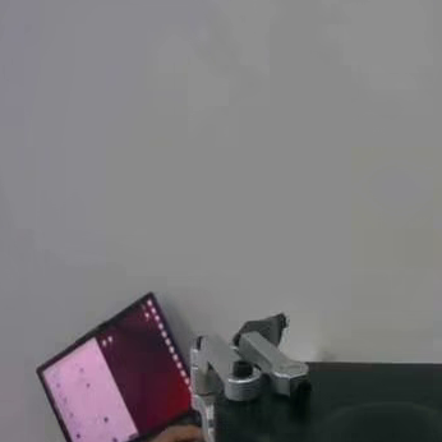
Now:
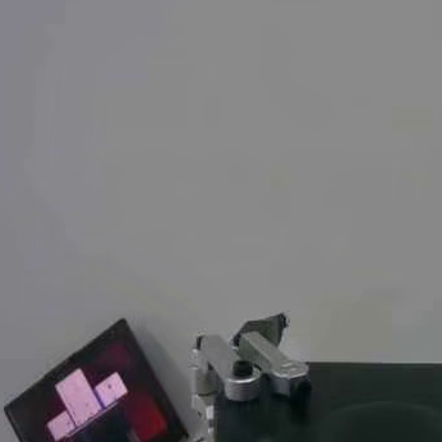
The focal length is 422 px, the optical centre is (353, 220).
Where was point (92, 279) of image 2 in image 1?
[124, 251]
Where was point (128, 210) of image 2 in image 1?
[162, 187]
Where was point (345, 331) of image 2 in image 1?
[366, 320]
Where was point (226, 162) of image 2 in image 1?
[260, 145]
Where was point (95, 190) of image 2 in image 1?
[131, 166]
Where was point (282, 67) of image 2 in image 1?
[321, 53]
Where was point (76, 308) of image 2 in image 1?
[107, 279]
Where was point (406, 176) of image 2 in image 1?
[438, 169]
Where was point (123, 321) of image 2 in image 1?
[150, 295]
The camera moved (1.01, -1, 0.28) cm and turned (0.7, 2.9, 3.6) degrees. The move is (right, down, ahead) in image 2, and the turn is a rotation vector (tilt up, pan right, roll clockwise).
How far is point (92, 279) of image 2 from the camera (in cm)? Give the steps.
In image 1: (124, 251)
Lens distortion: small
With the camera's turn undone = (124, 251) rotated by (-0.7, -2.9, -3.6) degrees = (98, 273)
Disparity in x = 98 - 92 = 6 px, too small to triangulate
Depth by eye: about 78.0 cm
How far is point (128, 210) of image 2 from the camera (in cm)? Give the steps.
In image 1: (162, 187)
Lens distortion: small
With the camera's turn undone = (162, 187) rotated by (-0.7, -2.9, -3.6) degrees = (134, 204)
Disparity in x = 134 - 128 = 6 px, too small to triangulate
Depth by eye: about 74.7 cm
